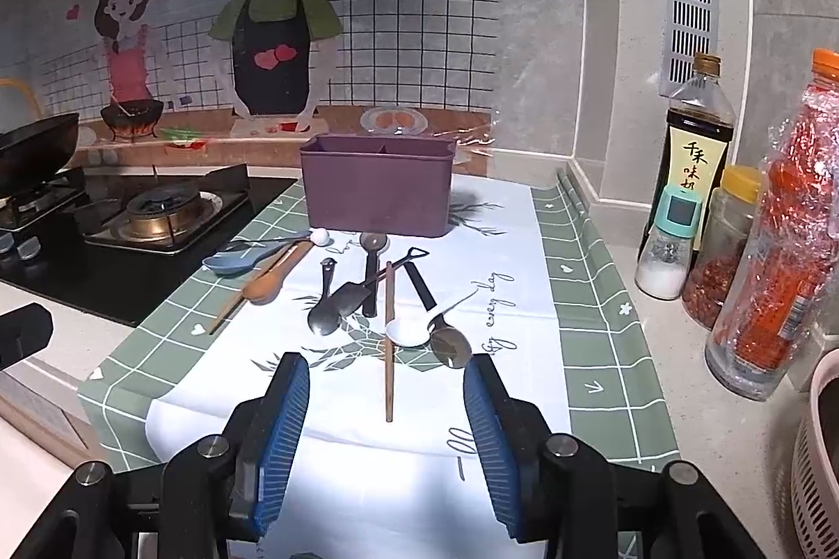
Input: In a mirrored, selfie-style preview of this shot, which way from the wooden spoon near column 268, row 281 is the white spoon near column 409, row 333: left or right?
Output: Left.
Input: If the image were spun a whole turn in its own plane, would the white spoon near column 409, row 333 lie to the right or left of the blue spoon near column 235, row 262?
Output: Right.
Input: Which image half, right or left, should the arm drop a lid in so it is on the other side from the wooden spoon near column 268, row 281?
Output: Right.
